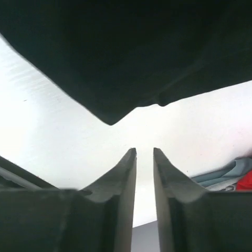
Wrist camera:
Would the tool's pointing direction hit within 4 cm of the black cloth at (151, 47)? no
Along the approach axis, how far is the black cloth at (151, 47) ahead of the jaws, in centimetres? 4.0 cm
